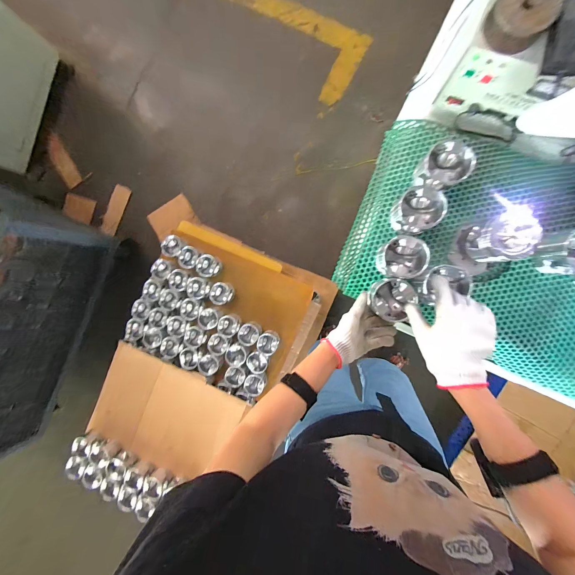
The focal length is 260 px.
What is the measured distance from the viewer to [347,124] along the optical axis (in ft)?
4.06

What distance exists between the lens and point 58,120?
137.5 cm

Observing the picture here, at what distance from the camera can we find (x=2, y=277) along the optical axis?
0.84 metres

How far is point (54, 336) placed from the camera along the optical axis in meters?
1.12

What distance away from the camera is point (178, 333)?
3.302ft

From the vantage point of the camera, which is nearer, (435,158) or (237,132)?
(435,158)

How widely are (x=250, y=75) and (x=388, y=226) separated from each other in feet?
4.74

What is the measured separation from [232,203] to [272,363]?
0.83m

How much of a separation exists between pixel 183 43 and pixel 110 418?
1698mm

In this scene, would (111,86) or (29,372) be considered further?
(111,86)

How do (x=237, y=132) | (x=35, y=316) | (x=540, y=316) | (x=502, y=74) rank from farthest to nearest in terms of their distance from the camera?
(x=237, y=132)
(x=35, y=316)
(x=540, y=316)
(x=502, y=74)

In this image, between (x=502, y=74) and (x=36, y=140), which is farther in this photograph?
(x=36, y=140)

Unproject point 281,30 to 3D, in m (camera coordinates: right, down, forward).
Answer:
(-0.031, -1.395, 1.415)

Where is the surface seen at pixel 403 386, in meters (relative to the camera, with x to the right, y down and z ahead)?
(0.347, 0.294, 0.776)

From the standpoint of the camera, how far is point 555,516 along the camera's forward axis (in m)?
0.28

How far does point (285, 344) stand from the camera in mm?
1044

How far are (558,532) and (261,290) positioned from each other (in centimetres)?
92.1

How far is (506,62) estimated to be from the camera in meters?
0.40

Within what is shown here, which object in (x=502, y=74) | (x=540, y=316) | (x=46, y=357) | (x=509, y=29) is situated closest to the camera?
(x=509, y=29)

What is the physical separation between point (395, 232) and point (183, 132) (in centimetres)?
132.3

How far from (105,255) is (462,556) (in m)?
1.45

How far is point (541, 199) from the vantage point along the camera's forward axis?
0.49 m

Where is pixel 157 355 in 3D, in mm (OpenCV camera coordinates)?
(-519, 271, 1038)
